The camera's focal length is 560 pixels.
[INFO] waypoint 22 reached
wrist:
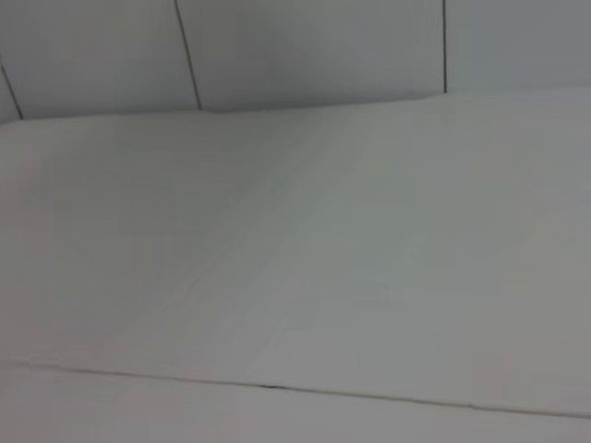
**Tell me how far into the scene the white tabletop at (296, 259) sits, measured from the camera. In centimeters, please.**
47.8

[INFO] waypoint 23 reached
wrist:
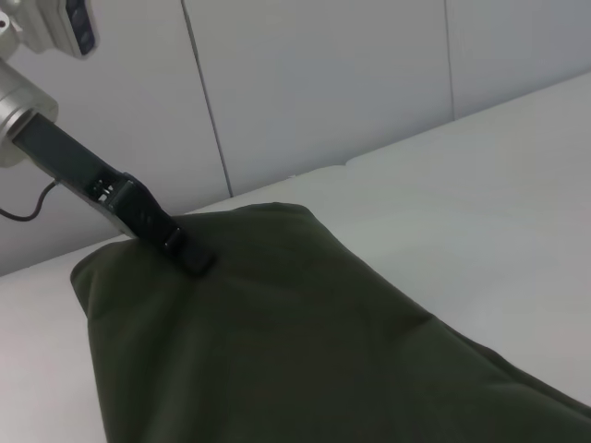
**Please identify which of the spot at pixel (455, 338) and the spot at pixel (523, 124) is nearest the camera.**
spot at pixel (455, 338)

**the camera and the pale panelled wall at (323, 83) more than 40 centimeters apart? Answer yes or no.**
yes

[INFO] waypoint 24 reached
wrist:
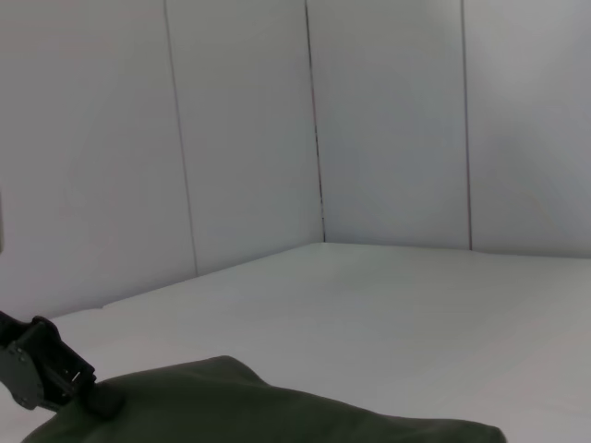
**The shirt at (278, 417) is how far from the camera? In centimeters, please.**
44.7

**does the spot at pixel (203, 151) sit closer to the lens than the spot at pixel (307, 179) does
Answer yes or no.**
yes

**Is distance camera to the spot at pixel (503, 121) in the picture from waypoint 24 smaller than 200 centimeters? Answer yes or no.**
yes

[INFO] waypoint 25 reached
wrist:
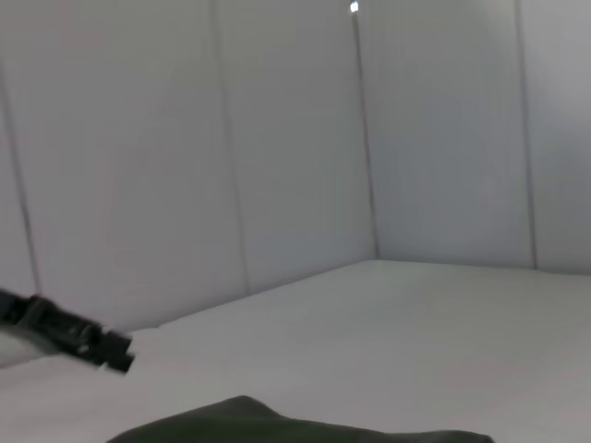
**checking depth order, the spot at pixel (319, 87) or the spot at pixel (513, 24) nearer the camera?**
spot at pixel (513, 24)

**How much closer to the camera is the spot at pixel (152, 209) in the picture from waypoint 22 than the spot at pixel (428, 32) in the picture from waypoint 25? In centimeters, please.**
51.6

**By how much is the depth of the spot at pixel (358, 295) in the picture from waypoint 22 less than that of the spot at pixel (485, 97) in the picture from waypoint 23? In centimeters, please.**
48.9

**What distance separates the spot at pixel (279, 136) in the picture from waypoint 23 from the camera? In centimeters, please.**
77.6

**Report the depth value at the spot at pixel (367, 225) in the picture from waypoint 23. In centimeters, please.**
56.7

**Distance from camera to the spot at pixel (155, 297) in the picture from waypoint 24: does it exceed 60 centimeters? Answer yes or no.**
yes

